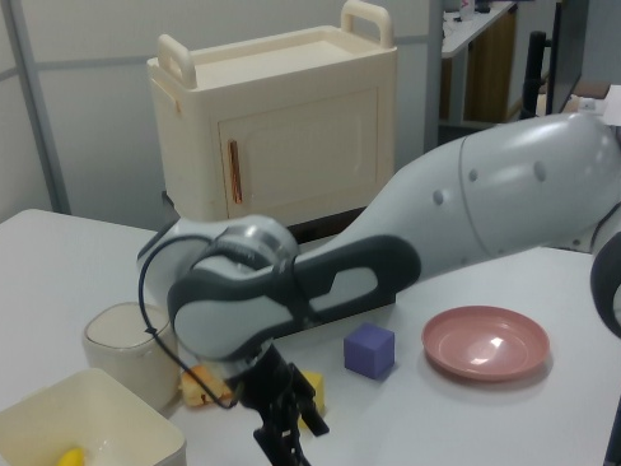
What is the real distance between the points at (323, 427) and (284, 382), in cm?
13.1
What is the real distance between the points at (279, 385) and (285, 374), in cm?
1.6
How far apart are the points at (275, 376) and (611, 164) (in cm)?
43.1
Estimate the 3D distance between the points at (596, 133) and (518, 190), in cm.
7.3
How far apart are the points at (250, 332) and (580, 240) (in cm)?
29.8
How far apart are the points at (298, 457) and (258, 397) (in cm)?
8.5
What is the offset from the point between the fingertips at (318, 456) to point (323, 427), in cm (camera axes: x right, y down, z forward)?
0.9, -3.2, 3.0
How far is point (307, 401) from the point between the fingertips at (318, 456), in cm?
7.0
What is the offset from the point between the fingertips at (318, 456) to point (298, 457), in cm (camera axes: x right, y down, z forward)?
-3.0, -1.1, -6.5
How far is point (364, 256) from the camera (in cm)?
66.0
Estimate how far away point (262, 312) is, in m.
0.713
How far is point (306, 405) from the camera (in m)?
0.976
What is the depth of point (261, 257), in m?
0.776
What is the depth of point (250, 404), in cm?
90.8
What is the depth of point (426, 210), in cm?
65.3
